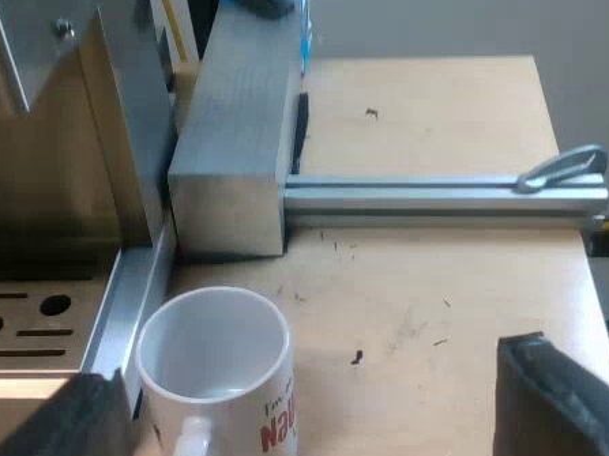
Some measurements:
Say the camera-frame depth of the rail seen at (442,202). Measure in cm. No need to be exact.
62 centimeters.
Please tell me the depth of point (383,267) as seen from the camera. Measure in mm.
611 millimeters.
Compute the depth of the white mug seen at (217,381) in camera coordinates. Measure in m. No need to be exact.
0.51 meters.
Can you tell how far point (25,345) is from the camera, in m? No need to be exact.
0.49 meters.
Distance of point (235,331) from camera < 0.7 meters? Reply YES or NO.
YES.
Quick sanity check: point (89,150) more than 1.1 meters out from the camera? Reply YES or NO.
NO.
